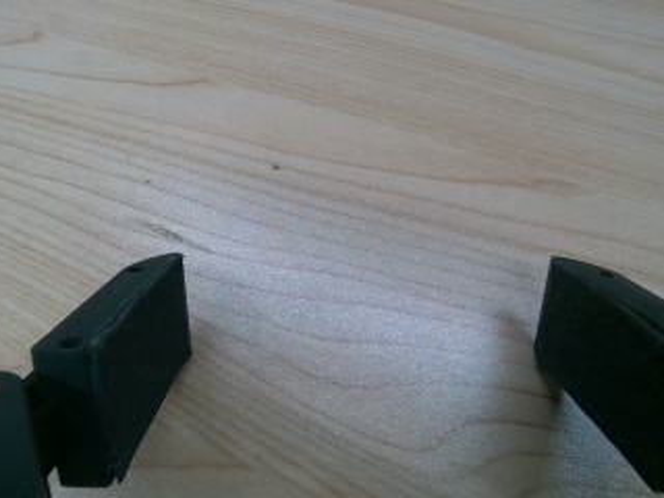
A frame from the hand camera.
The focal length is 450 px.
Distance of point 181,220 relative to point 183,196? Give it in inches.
0.3

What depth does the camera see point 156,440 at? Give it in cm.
9.2

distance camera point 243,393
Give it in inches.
3.8

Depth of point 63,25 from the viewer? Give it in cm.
15.7

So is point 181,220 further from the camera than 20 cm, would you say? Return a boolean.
False

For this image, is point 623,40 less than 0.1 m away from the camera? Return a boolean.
False

